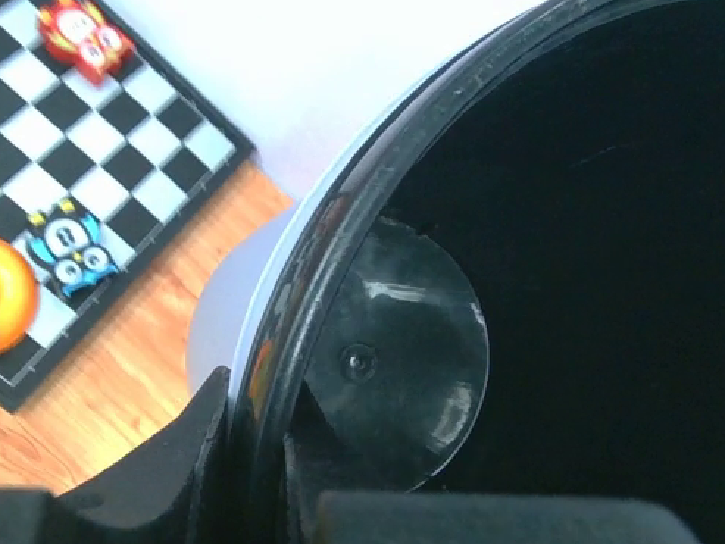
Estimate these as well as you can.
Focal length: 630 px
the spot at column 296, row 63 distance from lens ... 50 centimeters
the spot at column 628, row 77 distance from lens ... 18 centimeters
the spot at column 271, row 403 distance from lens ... 10 centimeters
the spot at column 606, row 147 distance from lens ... 21 centimeters
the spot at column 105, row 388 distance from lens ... 48 centimeters
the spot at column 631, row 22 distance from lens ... 15 centimeters
